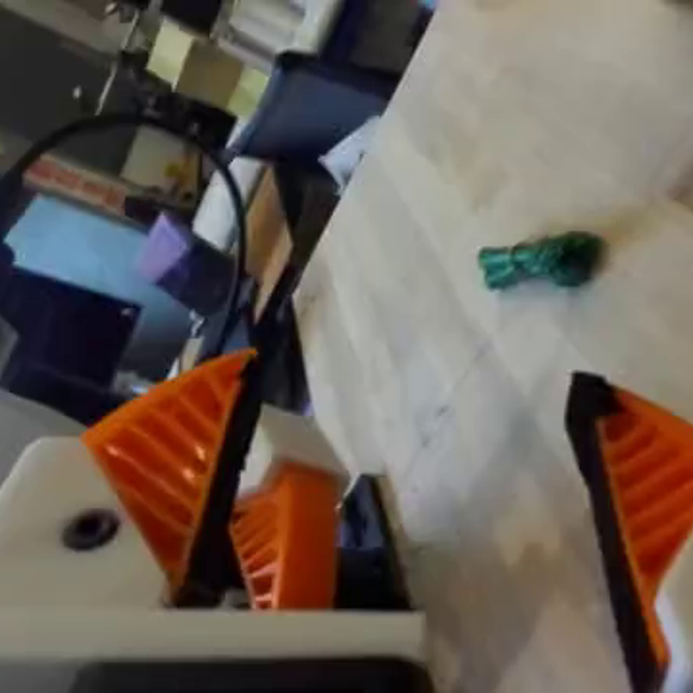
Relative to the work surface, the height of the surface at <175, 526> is 22.3 centimeters.
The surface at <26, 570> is 24.5 centimeters above the work surface.
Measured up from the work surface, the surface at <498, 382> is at 0.0 centimeters.
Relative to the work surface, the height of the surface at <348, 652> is 20.9 centimeters.
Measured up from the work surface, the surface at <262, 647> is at 21.8 centimeters.
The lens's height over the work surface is 25.3 centimeters.
